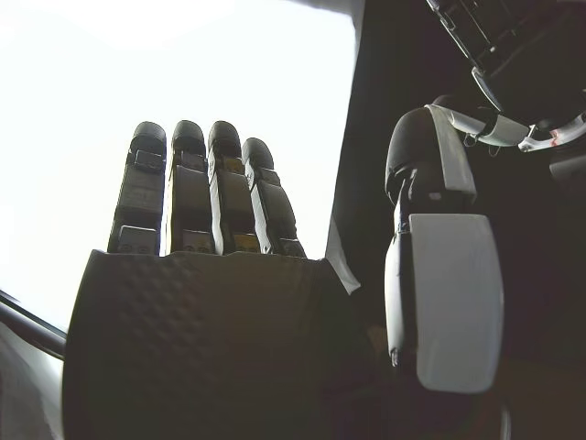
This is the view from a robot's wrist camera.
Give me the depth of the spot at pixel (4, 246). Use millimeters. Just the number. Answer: 278
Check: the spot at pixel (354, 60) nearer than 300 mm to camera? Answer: nope
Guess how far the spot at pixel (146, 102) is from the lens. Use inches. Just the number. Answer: 12.8
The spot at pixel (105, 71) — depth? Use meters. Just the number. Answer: 0.292
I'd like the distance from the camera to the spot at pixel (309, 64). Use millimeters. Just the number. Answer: 443
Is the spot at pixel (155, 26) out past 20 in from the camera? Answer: nope
